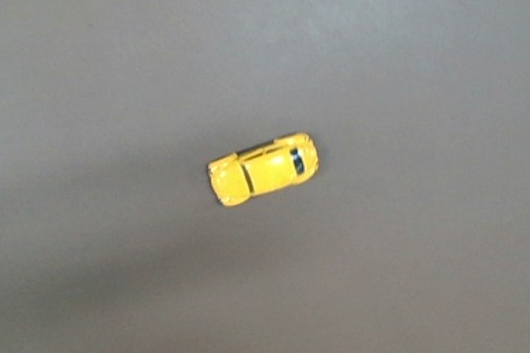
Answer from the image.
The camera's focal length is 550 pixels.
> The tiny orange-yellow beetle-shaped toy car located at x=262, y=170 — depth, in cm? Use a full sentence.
From the viewpoint of this photo, the tiny orange-yellow beetle-shaped toy car located at x=262, y=170 is 52.7 cm away.
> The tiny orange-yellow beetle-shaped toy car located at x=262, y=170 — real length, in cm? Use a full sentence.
Lengthwise, the tiny orange-yellow beetle-shaped toy car located at x=262, y=170 comes in at around 11.0 cm.
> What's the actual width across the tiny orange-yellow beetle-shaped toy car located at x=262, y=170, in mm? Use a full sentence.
The span of the tiny orange-yellow beetle-shaped toy car located at x=262, y=170 from edge to edge is 45 mm.
